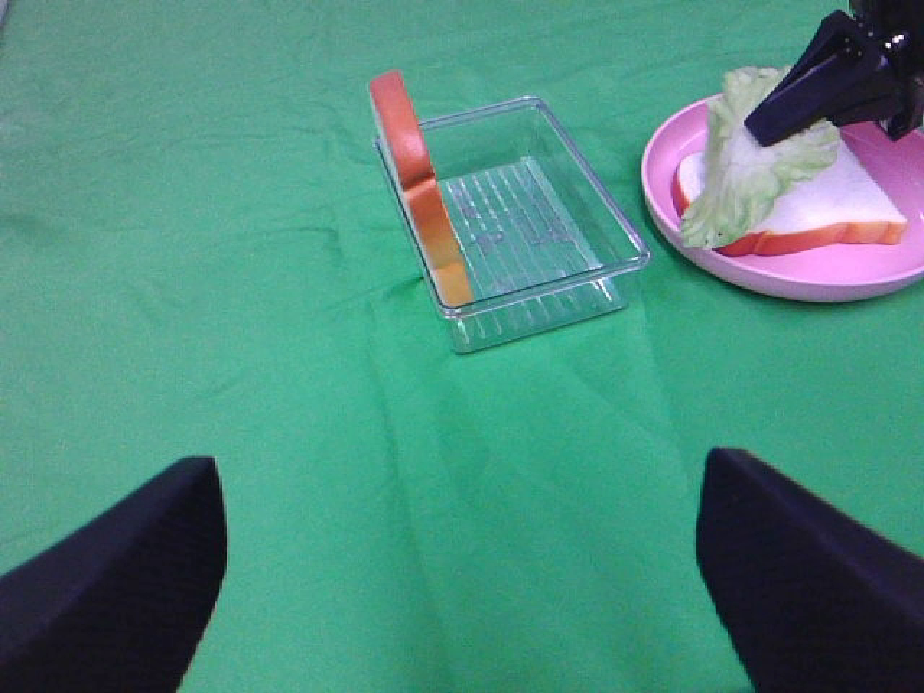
what depth is the plate located at column 842, row 270 at Answer: ~46.7 cm.
Relative to my fingertips, how far to the side is the plate located at column 842, row 270? Answer: Right 25.4 cm.
